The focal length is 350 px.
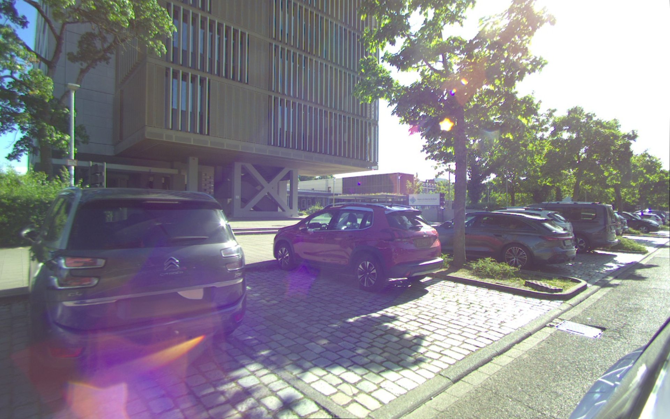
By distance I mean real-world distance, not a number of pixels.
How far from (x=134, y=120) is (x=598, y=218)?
936 inches

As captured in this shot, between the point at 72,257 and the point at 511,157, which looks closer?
the point at 72,257

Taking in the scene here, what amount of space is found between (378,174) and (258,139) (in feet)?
166

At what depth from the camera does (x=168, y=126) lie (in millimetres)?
20112

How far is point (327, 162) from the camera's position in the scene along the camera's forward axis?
29451 mm

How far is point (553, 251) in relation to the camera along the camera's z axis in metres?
8.33

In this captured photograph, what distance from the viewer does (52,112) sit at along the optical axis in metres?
14.1

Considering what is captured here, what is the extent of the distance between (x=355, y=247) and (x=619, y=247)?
12.6 meters

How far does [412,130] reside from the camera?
820cm

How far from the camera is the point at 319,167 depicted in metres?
33.5

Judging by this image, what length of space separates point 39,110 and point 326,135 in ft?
60.1

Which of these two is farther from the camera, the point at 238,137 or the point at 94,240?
the point at 238,137

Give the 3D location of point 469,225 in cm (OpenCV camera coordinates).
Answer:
(397, 53, 991)

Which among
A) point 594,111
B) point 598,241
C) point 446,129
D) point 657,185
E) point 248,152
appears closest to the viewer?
point 446,129

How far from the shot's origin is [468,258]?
33.2ft

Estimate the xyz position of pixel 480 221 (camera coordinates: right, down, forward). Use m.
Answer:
(4.22, 0.44, 9.72)

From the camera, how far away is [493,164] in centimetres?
2747

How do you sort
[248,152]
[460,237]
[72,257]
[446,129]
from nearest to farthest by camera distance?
1. [72,257]
2. [460,237]
3. [446,129]
4. [248,152]

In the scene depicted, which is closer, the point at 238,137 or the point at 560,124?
the point at 560,124

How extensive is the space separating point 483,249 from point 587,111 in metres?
9.29

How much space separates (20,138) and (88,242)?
18344mm

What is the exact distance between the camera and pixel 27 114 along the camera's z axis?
13.2 metres

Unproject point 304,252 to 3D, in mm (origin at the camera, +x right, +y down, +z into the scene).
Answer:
(-579, 988, 7574)
